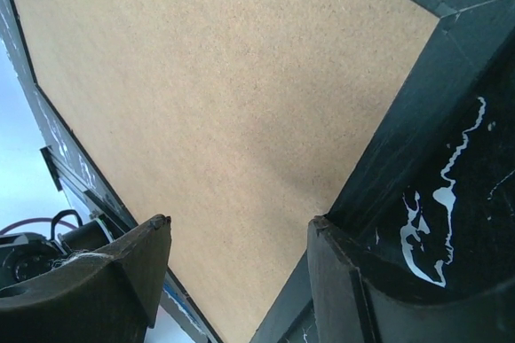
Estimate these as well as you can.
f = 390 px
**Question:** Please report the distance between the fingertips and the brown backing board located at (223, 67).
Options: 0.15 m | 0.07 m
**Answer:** 0.07 m

